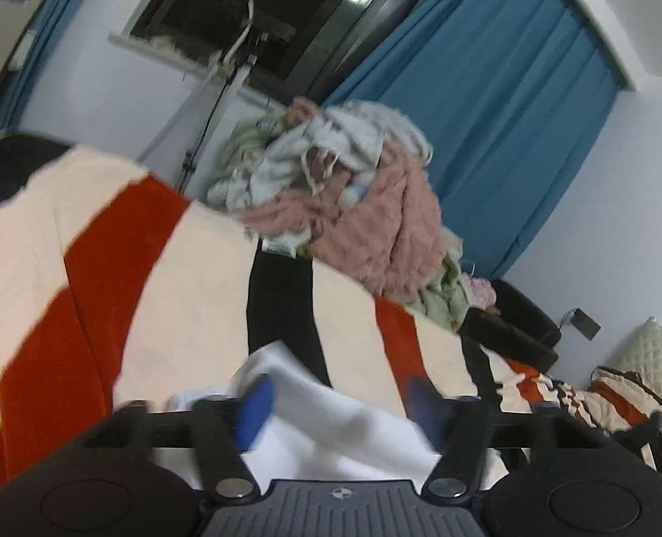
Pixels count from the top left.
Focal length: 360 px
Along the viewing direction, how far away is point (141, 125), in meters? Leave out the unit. 1.29
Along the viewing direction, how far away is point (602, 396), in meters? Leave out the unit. 1.04
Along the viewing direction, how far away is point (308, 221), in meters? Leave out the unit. 1.12
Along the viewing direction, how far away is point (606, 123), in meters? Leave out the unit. 1.71
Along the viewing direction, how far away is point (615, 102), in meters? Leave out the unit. 1.66
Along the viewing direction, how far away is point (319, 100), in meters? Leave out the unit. 1.56
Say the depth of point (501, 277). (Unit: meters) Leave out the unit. 2.10
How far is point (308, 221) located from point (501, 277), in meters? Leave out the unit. 1.51
